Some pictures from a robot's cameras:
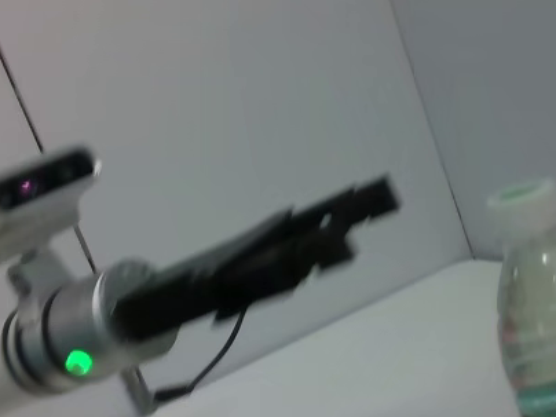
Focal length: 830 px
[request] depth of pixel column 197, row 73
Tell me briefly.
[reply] Depth: 85.3 centimeters.
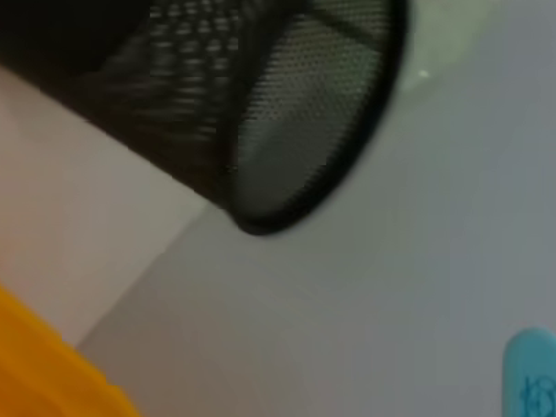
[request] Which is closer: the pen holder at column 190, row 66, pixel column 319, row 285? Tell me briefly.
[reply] The pen holder at column 190, row 66, by the look of it.
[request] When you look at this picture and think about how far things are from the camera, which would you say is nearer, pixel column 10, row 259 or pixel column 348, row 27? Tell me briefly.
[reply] That's pixel column 348, row 27.
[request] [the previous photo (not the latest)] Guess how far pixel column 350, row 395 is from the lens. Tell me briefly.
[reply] Roughly 69.6 centimeters.
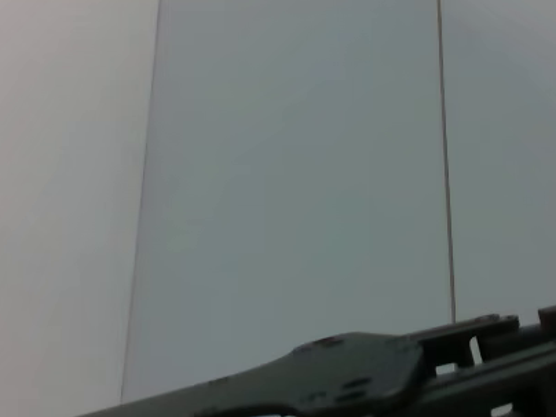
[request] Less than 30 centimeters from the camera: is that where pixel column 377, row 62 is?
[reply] nope
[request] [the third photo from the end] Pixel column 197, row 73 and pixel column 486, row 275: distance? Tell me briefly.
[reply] Approximately 36.9 centimeters.
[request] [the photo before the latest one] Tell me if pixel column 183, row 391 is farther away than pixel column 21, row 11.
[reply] yep
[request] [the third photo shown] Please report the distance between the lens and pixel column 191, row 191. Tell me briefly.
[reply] Approximately 82.1 centimeters.
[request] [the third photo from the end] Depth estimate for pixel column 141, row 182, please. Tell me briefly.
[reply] 84.3 centimeters.
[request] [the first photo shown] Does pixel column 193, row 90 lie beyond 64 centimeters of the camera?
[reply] yep
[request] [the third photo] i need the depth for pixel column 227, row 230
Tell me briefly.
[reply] The depth is 77.3 centimeters.
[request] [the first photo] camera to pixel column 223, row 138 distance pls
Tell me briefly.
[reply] About 86.4 centimeters from the camera.
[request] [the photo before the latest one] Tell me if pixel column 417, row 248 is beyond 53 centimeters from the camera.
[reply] nope
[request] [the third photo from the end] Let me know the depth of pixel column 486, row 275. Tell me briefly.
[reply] Somewhere near 87.9 centimeters.
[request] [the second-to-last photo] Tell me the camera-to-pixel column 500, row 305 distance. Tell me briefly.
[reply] 36.6 centimeters from the camera.
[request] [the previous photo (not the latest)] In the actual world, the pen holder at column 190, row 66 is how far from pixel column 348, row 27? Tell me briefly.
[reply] roughly 6.4 centimeters
